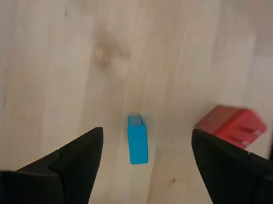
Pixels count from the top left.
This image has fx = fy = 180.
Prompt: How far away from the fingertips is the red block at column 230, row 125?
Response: 0.097 m

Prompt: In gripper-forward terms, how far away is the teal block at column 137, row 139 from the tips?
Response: 0.040 m

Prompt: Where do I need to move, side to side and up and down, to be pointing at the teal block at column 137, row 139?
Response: Left by 0.004 m, down by 0.026 m

